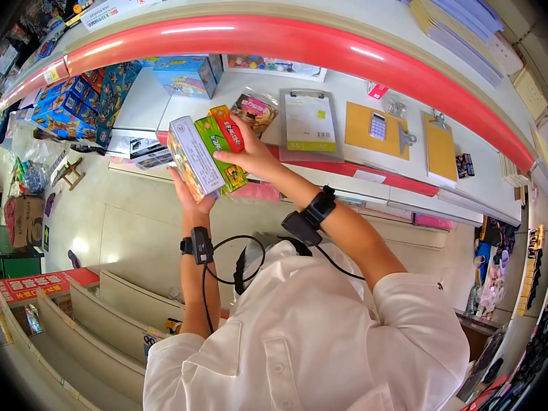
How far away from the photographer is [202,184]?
1.081 feet

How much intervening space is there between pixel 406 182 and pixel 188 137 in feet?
1.929

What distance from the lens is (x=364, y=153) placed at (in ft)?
1.688

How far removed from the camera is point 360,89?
54.4 centimetres

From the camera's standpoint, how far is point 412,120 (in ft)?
1.762

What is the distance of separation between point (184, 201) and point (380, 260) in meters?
0.380

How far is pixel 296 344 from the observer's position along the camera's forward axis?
193 mm

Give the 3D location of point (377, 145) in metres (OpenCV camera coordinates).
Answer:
(0.294, -0.165, 0.526)

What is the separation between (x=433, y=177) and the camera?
52.7cm

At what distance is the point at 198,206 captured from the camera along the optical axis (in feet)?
1.385

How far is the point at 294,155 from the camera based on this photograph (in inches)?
19.60

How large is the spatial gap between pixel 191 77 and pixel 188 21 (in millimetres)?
337

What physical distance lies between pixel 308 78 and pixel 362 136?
0.755 ft

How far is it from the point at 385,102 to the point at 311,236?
496 millimetres

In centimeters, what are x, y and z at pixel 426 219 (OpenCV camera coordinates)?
(110.8, 11.9, 124.5)

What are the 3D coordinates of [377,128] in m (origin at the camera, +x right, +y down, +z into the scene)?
(0.295, -0.217, 0.522)

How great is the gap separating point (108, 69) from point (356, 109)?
0.761 meters

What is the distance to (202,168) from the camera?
331 mm
